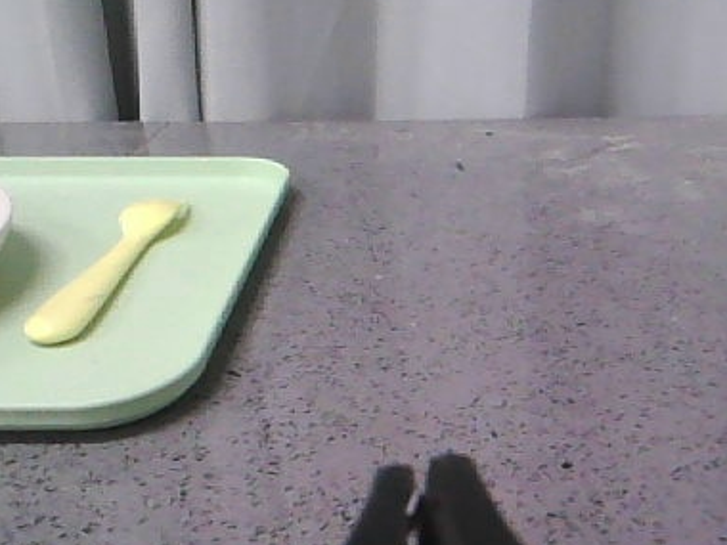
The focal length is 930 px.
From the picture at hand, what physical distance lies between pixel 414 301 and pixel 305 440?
0.347 ft

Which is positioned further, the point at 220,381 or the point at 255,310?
the point at 255,310

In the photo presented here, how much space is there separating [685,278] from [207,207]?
24.5 centimetres

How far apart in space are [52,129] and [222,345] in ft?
1.227

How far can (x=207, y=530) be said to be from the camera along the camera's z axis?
0.846ft

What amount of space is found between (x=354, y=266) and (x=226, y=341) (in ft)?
0.269

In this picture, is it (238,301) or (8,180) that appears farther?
(8,180)

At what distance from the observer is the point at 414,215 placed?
0.480 meters

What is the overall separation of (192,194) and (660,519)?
33.8cm

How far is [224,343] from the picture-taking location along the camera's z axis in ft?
1.178

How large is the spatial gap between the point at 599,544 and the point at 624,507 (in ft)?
0.056

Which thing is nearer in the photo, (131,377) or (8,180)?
(131,377)

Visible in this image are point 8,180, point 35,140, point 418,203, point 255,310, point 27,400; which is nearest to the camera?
point 27,400

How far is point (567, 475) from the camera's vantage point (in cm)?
26.9

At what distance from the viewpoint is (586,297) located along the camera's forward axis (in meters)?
0.378

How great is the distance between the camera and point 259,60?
668mm

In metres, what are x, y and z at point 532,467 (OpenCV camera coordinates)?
(0.050, 0.058, 0.273)

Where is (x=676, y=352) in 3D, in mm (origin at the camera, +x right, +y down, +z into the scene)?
(113, 29, 332)

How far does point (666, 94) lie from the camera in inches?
25.08

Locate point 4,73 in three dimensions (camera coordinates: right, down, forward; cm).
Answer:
(-25.7, -14.3, 70.0)

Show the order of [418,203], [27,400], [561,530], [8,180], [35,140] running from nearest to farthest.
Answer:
[561,530] → [27,400] → [418,203] → [8,180] → [35,140]

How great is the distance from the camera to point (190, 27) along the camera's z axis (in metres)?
0.667

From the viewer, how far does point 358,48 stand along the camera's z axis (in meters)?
0.657
